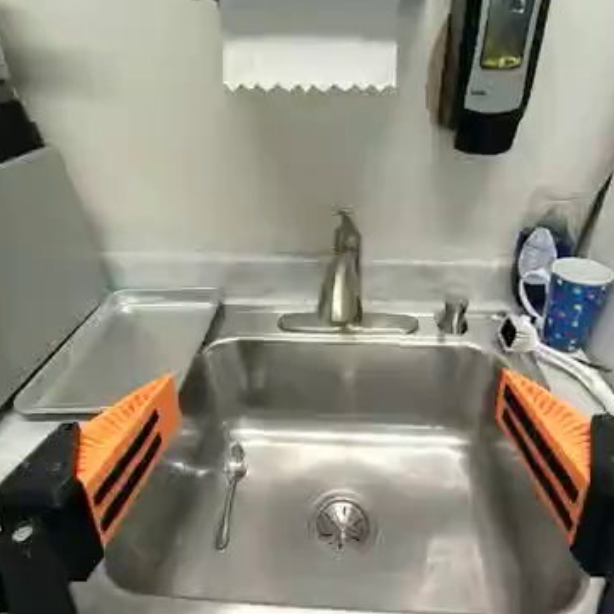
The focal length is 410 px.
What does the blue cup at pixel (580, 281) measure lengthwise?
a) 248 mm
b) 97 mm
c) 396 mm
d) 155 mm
d) 155 mm
